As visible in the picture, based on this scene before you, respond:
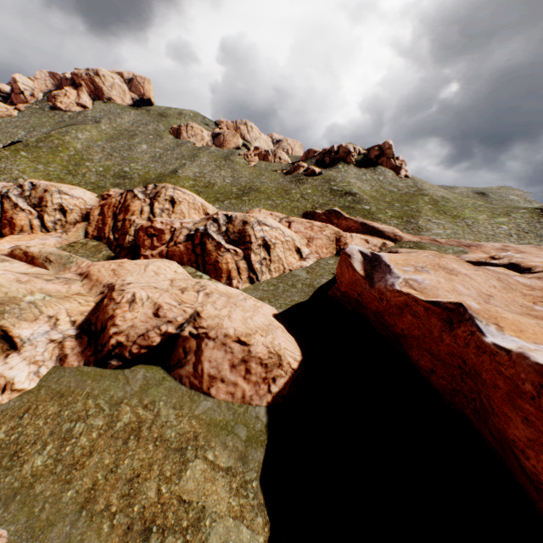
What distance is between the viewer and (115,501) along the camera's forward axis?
36.6ft

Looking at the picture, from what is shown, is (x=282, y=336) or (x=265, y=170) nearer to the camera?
(x=282, y=336)

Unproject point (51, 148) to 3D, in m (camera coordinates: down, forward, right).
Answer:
(-29.10, 64.44, -52.25)

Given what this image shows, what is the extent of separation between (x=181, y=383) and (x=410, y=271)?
15583mm

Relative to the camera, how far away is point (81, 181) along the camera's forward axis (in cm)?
5897

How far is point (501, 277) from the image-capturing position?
55.8ft

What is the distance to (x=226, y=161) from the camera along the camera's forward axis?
7719 cm

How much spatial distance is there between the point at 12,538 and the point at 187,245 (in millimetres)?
22038

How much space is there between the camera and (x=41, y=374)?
53.4 ft

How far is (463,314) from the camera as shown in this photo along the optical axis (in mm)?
11297

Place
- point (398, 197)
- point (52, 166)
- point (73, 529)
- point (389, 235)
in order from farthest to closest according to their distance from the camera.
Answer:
point (52, 166) → point (398, 197) → point (389, 235) → point (73, 529)

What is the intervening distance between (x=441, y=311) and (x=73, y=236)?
41159 mm

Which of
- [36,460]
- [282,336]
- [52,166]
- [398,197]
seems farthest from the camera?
[52,166]

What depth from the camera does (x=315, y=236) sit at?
34750 mm

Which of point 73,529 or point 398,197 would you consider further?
point 398,197

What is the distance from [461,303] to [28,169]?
76326mm

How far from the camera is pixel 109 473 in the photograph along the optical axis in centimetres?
1202

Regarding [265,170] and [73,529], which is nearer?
[73,529]

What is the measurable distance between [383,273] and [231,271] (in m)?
14.6

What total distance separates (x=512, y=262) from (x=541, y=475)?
18189mm

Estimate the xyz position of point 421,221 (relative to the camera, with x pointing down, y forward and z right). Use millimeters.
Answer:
(-7821, 42781, 23597)

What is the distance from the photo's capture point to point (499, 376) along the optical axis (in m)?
9.52

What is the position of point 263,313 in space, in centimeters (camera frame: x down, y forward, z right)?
(323, 2088, -62)
